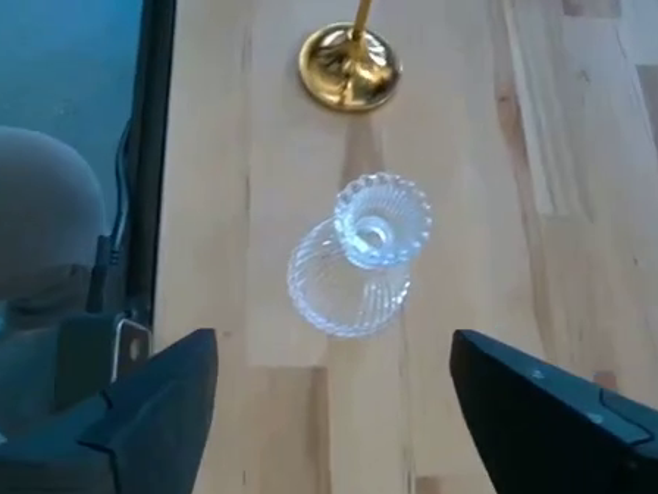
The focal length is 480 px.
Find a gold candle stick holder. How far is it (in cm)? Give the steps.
Location: (350, 66)
Opposite edges: (303, 83), (387, 45)
Span in the image = √((387 − 303)² + (83 − 45)²) = 92 px
Physical span ≈ 6.3 cm
Distance from the camera = focal length × physical span ÷ span in the image = 480 × 6.3 ÷ 92 = 32.9 cm
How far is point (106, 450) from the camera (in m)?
0.057
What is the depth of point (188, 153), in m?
0.292
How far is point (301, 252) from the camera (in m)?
0.278
